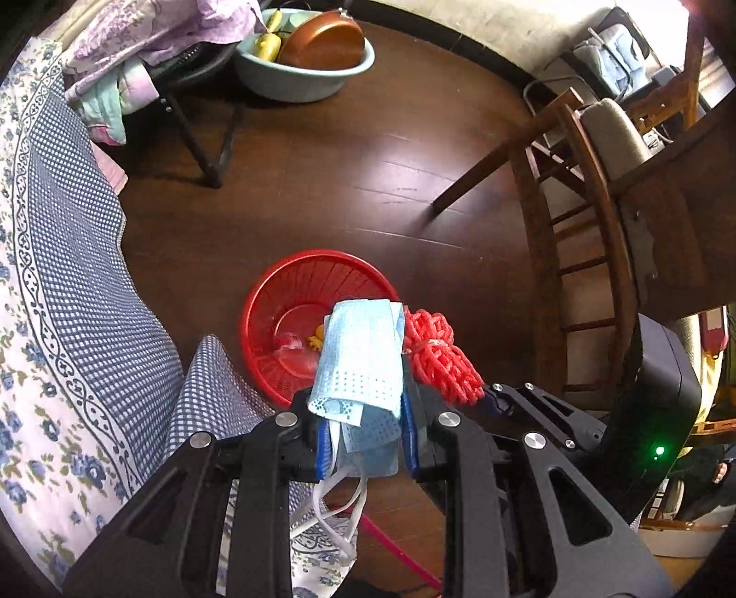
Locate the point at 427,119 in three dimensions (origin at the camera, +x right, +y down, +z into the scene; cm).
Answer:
(18.0, -53.5, 73.7)

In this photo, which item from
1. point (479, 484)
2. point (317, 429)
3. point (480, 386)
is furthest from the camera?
point (480, 386)

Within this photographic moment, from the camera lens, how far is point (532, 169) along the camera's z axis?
1.231 ft

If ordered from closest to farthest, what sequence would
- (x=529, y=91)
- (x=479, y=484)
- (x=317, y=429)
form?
(x=479, y=484), (x=317, y=429), (x=529, y=91)

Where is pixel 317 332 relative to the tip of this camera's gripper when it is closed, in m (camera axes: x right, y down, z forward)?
(-0.087, 0.030, 0.347)

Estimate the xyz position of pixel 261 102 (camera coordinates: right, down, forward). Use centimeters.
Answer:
(-27.2, -49.0, 56.4)

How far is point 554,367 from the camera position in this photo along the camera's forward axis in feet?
1.050

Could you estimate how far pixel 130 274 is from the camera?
0.404m

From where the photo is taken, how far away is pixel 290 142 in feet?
1.867

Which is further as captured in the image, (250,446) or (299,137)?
(299,137)

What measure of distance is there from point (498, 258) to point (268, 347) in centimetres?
61.0

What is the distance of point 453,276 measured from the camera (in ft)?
2.110

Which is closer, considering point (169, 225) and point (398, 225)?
point (169, 225)

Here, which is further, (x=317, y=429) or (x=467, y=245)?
(x=467, y=245)

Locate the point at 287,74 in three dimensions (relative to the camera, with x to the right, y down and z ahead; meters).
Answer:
(-0.173, -0.472, 0.455)

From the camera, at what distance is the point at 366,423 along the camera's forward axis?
0.090m

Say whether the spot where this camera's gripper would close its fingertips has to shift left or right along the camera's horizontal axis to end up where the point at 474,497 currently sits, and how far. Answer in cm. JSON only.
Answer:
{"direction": "right", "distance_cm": 2.3}

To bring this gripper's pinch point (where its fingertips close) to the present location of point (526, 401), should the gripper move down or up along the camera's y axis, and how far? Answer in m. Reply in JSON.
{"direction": "down", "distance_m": 0.032}

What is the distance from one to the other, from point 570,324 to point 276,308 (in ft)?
1.421

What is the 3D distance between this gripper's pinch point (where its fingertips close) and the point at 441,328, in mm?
70

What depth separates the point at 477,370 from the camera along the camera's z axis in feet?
2.028

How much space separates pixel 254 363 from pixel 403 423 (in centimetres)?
26.1

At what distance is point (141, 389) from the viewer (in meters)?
0.155

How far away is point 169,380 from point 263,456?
235mm

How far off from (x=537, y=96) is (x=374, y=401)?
1784 mm

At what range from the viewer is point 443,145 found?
2.399ft

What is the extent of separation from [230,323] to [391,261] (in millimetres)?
345
